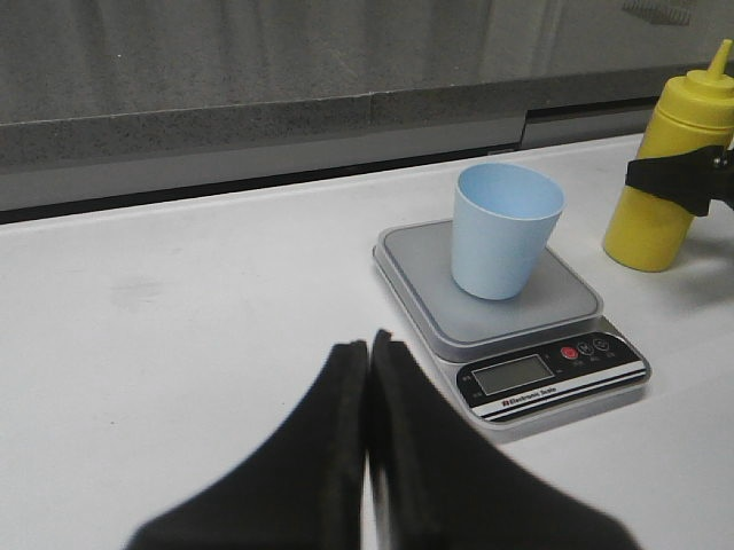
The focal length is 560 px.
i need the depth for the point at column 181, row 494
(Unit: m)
0.324
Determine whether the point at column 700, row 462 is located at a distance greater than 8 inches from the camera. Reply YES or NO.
YES.
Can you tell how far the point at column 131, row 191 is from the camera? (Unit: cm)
55.5
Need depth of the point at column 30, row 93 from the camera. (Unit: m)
0.518
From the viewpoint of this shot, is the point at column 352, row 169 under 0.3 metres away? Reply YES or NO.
NO.
